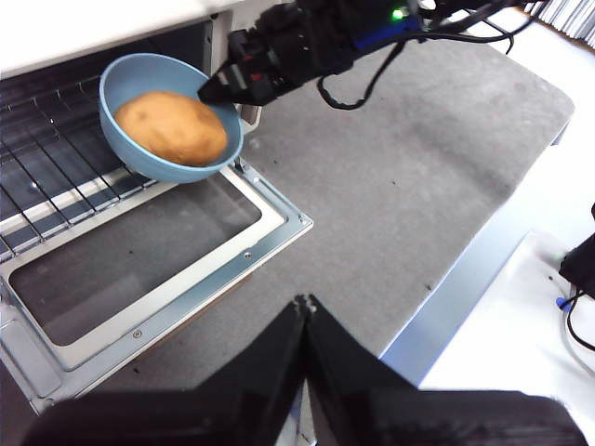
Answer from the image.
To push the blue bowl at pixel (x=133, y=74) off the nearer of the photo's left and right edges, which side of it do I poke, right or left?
Right

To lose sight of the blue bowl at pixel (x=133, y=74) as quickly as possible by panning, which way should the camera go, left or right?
Right

